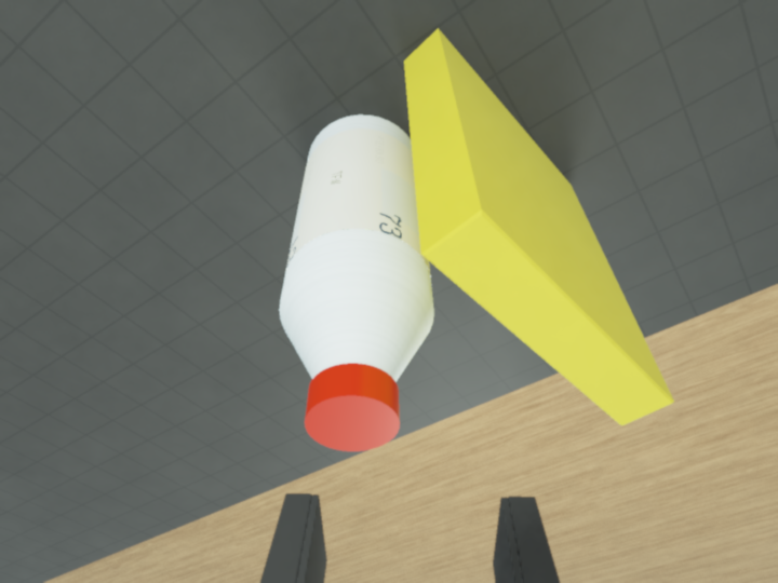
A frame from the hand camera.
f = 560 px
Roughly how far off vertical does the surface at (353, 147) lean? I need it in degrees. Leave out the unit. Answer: 0
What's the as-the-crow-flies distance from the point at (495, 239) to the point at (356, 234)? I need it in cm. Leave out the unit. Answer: 7
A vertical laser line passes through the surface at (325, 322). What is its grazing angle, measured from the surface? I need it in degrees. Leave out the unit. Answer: 27
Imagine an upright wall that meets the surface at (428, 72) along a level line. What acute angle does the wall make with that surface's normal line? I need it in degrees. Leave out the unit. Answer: 90
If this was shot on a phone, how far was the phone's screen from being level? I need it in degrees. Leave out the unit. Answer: 42
